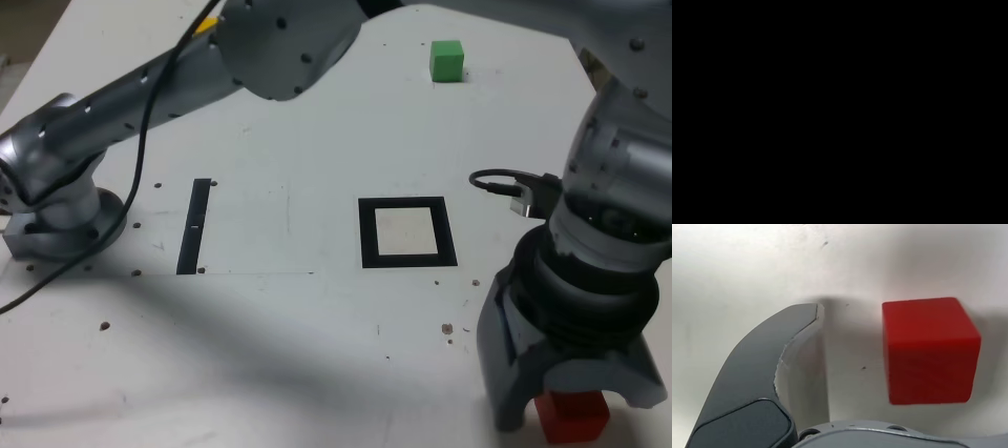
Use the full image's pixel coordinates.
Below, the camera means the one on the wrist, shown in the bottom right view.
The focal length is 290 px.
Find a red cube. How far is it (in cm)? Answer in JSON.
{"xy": [929, 350], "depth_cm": 12.6}
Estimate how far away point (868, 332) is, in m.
0.174
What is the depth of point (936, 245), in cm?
14.2
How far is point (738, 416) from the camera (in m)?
0.072
